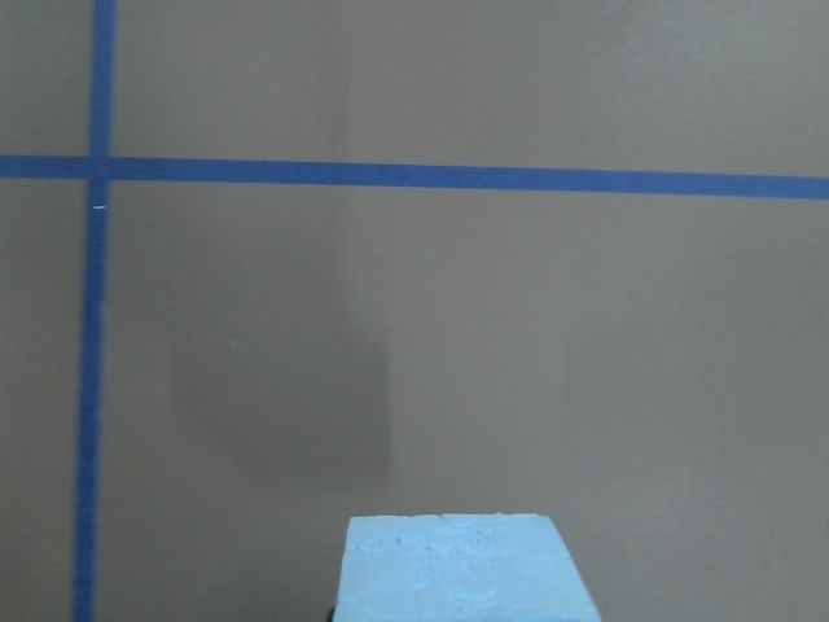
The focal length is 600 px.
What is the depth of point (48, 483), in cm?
27.1
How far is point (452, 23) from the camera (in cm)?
27.1
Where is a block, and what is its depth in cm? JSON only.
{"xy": [447, 566], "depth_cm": 14.9}
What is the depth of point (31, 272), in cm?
26.9
